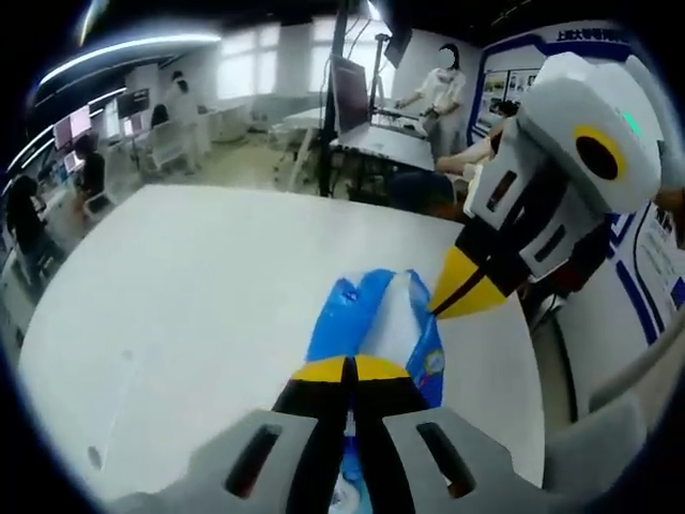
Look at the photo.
From the viewpoint of this shot, is the spot at pixel (452, 190) under 700 millimetres away?
No.
Guess how far the spot at pixel (295, 239) is from the lens. In millimetres, please.
~399 millimetres.
Camera-wise, the spot at pixel (328, 276) or the spot at pixel (318, 339), which is closer?
The spot at pixel (318, 339).
How far away from the viewer does the spot at pixel (307, 99) sit? In millimetres, please.
~3338 millimetres.
How far does the spot at pixel (370, 148) lie from the point of view of this shot? In millimetres, please.
~525 millimetres.
What distance separates the spot at pixel (413, 121) from the camera? In millimetres, please.
~1576 millimetres.
